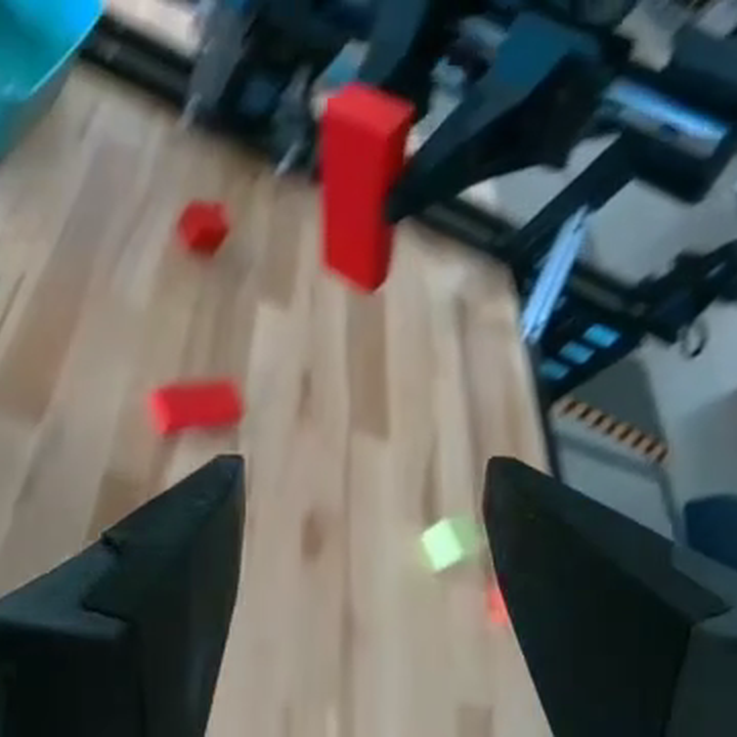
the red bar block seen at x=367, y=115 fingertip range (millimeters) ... 134
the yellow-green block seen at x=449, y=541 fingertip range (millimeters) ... 418
